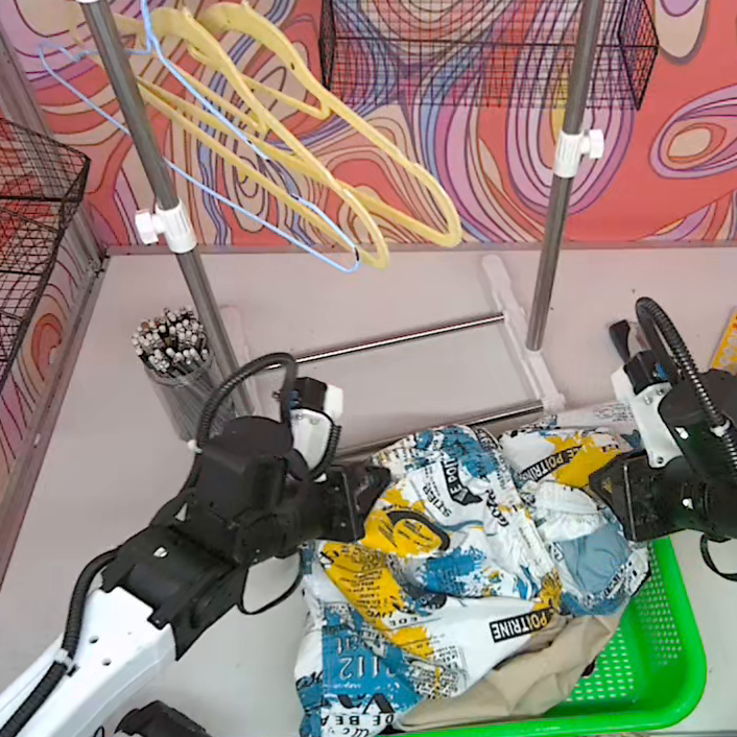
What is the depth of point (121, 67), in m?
0.590
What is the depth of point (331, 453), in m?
0.644
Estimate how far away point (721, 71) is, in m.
1.037
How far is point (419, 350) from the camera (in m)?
1.078
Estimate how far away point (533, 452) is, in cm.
84.7
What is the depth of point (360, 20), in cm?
98.6
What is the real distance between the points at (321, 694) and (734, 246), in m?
0.956
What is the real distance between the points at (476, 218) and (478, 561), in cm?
62.5
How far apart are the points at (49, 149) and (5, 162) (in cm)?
17.1
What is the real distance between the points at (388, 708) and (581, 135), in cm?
57.7
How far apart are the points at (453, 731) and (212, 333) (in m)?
0.469
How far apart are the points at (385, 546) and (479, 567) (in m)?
0.102
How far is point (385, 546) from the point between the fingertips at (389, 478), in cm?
6.7
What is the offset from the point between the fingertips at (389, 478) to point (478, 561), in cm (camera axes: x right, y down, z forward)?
8.8, 7.8, -1.5
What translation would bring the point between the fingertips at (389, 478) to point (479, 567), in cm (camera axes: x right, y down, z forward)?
9.0, 8.8, -0.3
